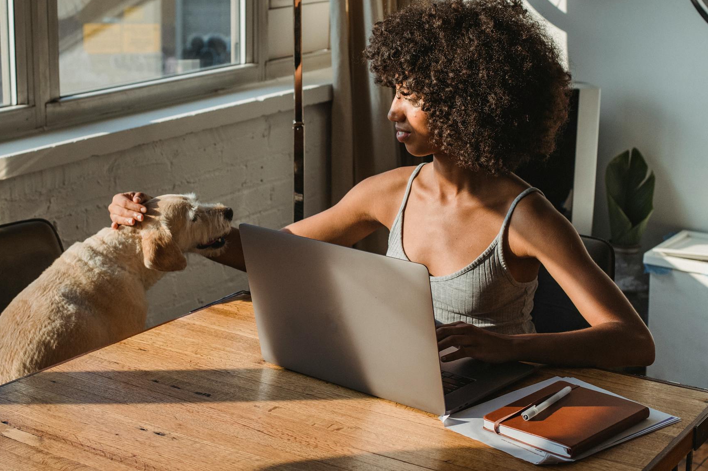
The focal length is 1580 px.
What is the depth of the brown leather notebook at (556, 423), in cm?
200.8
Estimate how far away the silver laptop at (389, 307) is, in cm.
210.0
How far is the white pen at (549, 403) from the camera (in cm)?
202.0
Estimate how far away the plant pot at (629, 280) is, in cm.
402.8
